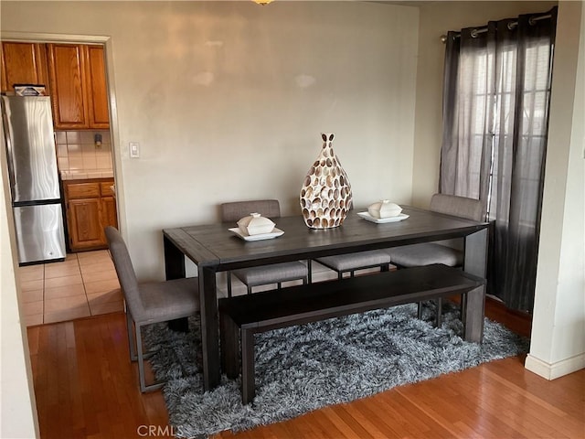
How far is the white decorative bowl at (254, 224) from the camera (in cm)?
276.8
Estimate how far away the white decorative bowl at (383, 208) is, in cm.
318.9
